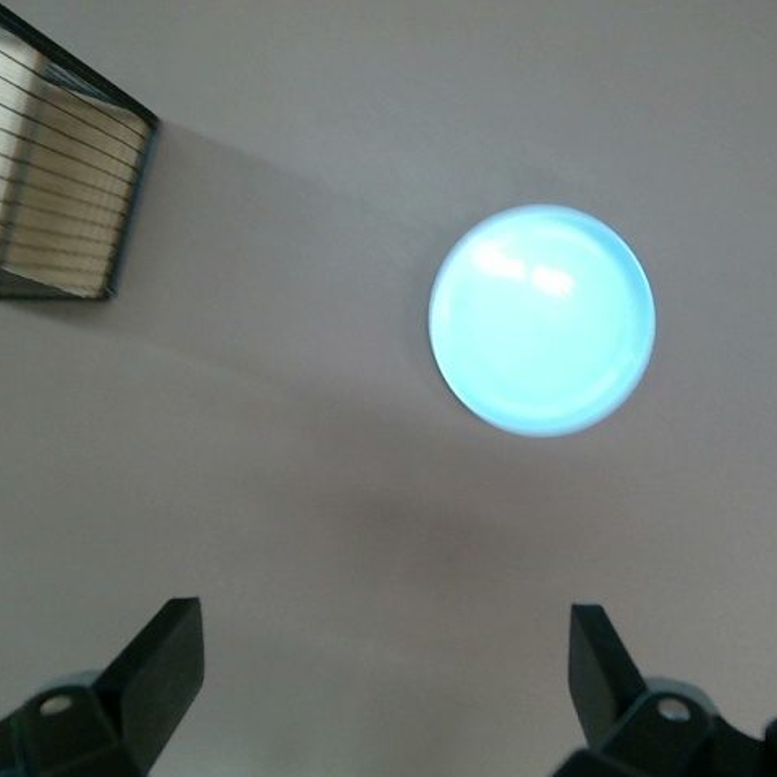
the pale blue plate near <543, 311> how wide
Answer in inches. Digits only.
7.4
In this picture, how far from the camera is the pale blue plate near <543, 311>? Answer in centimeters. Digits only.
52.8
